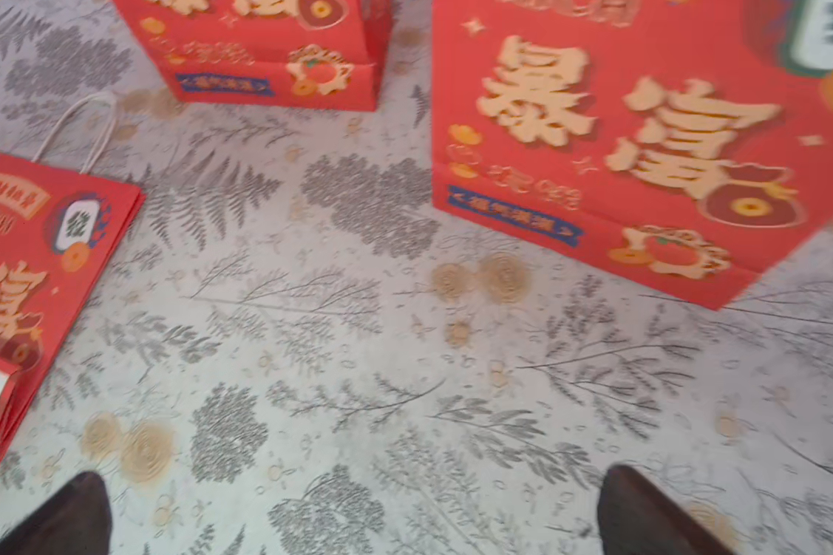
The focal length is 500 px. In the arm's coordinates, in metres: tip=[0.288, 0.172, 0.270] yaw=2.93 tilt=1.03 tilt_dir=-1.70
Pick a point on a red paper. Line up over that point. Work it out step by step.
Red paper: pixel (722, 15)
Where the gripper would land: (413, 539)
Error right in the image ~ 0.141 m
Error up in the image ~ 0.161 m
Image right, in the arm's axes = (cos(yaw), sin(yaw)) = (cos(2.93), sin(2.93)) = (-0.978, 0.210)
Image up, in the arm's axes = (-sin(yaw), cos(yaw)) = (-0.210, -0.978)
Move = error right * image right + error up * image up = 0.141 * (-0.978, 0.210) + 0.161 * (-0.210, -0.978) = (-0.172, -0.128) m
New position = tip + move = (0.288, 0.172) + (-0.172, -0.128) = (0.116, 0.044) m
Length of the move = sqrt((-0.172)**2 + (-0.128)**2) = 0.214 m
Lined up to begin with (within 0.02 m)? 0.214 >= 0.02, so no
